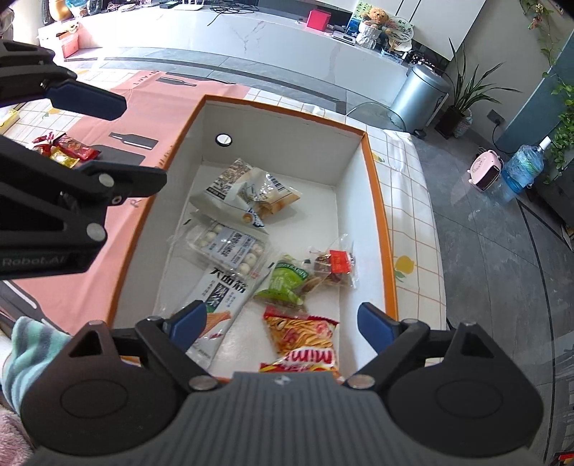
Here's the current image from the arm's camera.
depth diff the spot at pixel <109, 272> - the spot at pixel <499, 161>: -36.0 in
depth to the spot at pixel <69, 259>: 2.8 in
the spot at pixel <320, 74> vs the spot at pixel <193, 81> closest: the spot at pixel <193, 81>
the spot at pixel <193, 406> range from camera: 1.8 in
